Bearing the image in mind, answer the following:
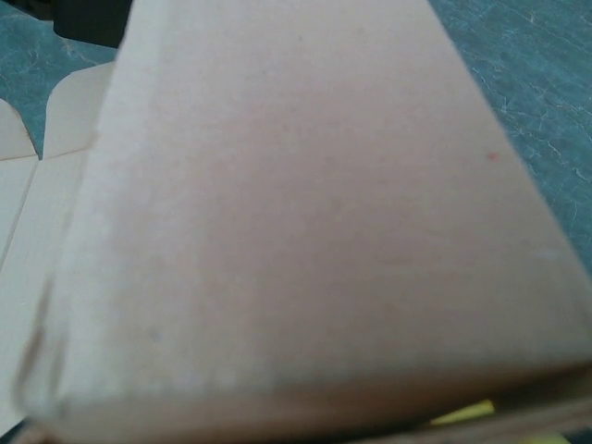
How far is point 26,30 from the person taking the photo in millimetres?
410

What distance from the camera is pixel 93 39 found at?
0.128 m

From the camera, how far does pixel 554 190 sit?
0.298 m

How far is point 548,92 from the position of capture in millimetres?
346

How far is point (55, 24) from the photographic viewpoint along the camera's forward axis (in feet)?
0.411

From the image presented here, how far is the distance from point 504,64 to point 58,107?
39.2 cm

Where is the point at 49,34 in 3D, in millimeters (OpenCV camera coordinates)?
(-284, -209, 406)

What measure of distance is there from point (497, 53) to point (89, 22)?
38.8cm

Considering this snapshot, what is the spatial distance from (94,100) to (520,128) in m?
0.340

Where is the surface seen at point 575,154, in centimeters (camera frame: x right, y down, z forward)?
(24.2, -5.6, 31.3)

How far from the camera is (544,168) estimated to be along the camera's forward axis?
0.308m

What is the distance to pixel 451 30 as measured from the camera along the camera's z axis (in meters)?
0.390

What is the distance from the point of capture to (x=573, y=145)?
1.043ft

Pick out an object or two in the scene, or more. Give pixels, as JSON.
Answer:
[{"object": "paper box", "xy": [296, 213]}]
